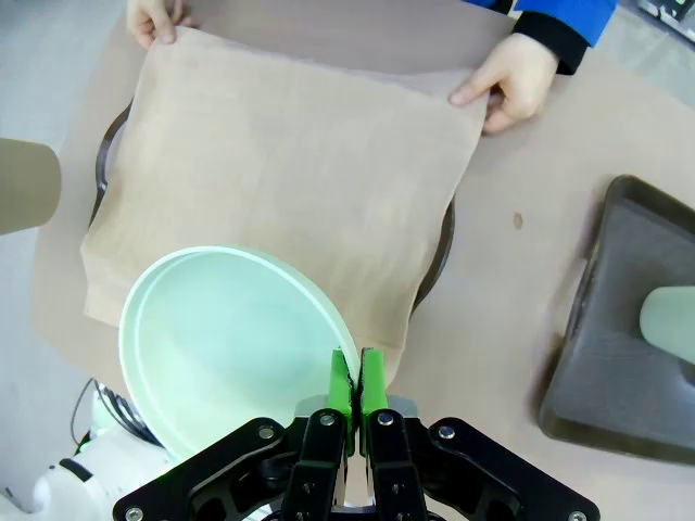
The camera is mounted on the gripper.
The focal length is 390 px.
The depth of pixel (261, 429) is 11 cm.
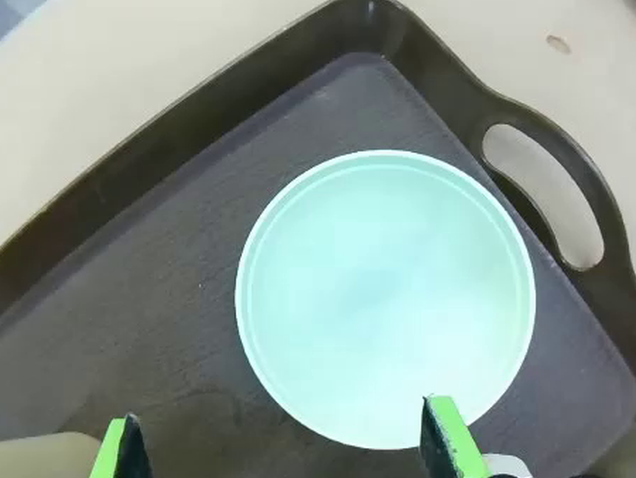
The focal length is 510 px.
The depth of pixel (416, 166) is 20 cm.
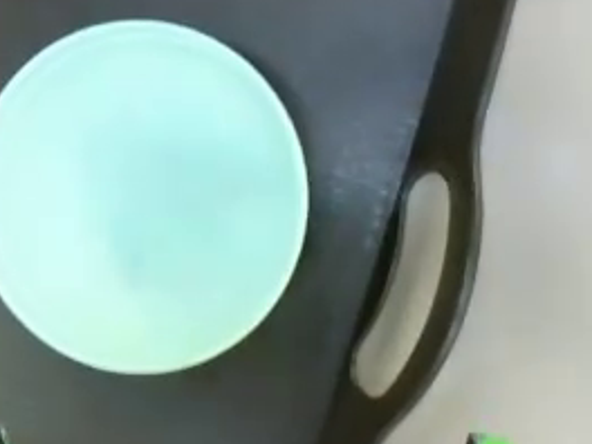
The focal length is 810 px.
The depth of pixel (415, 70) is 30 cm.
